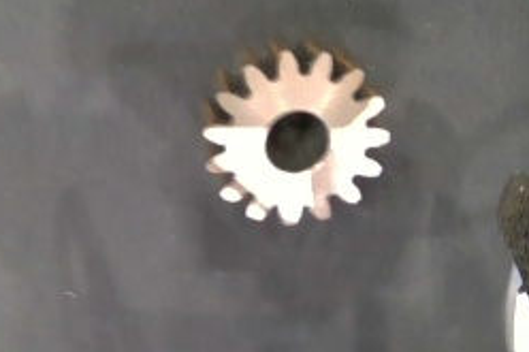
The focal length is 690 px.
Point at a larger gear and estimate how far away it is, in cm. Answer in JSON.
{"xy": [291, 131], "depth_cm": 16.5}
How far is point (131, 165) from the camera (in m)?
0.190
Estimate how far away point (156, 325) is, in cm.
21.2
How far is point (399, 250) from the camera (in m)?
0.202
